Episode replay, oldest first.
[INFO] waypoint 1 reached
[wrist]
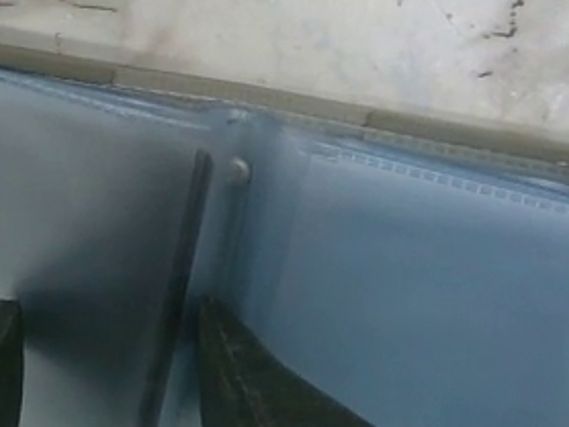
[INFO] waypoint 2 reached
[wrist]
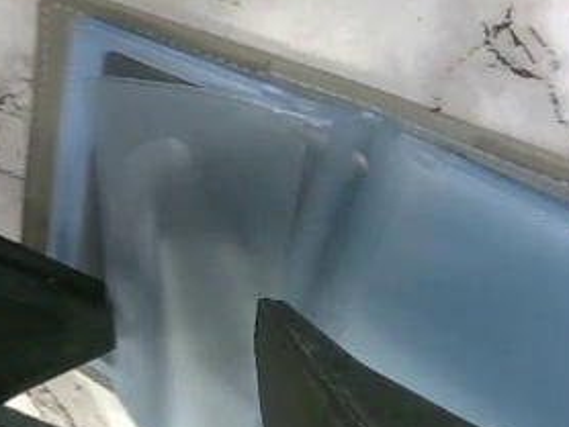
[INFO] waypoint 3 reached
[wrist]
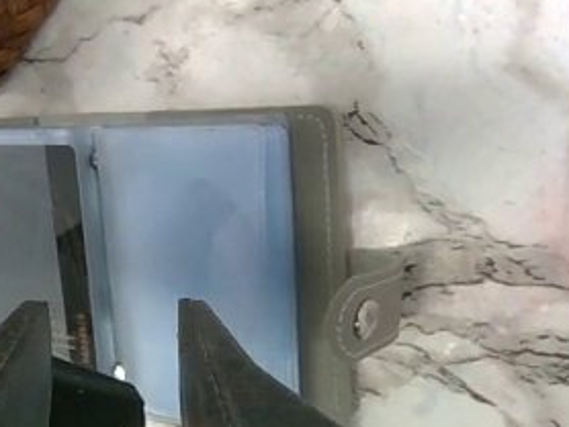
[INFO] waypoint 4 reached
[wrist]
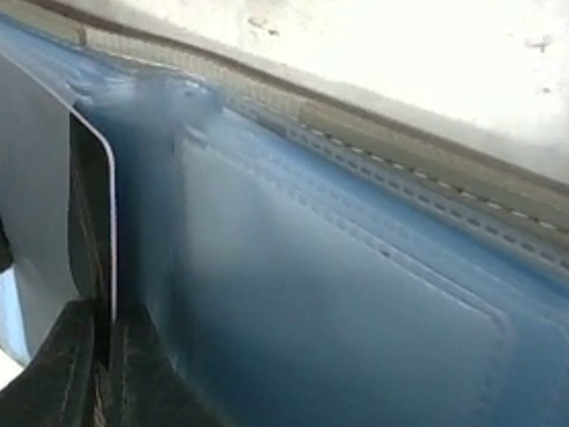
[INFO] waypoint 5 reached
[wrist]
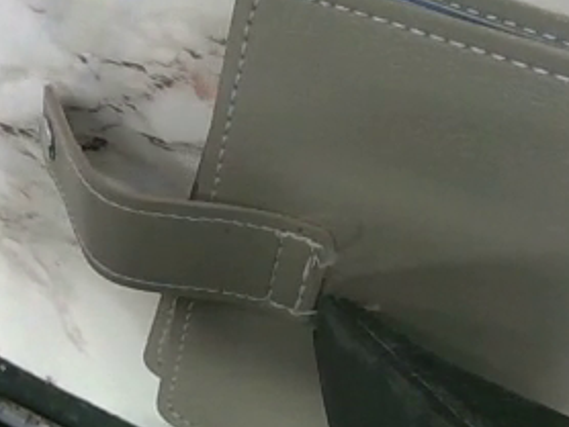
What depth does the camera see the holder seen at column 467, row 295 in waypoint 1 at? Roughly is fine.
Approximately 5 inches.
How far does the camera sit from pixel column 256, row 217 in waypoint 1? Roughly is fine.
Approximately 5 inches.
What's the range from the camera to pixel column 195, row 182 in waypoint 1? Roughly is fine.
Approximately 5 inches.
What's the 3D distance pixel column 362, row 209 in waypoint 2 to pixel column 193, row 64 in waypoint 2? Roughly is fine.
Approximately 2 inches.
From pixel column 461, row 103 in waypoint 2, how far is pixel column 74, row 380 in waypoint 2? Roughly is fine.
Approximately 5 inches.
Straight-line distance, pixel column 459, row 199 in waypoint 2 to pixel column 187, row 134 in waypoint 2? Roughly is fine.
Approximately 2 inches.
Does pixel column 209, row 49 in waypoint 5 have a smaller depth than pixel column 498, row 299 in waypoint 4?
No.
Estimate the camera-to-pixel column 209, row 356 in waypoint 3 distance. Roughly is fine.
Approximately 4 inches.
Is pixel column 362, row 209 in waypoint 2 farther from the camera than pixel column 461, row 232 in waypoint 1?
Yes.
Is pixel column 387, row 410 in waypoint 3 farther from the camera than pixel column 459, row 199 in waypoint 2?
Yes.
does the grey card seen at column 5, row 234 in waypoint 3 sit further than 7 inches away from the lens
Yes.
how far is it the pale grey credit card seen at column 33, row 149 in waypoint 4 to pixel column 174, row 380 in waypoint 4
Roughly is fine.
Approximately 3 inches.
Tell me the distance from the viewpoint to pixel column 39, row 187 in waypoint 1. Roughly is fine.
Approximately 5 inches.
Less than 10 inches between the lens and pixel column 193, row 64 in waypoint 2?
Yes.
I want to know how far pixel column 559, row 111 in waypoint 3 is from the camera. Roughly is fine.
Approximately 8 inches.
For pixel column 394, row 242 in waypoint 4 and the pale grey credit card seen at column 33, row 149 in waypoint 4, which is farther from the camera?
The pale grey credit card seen at column 33, row 149 in waypoint 4.
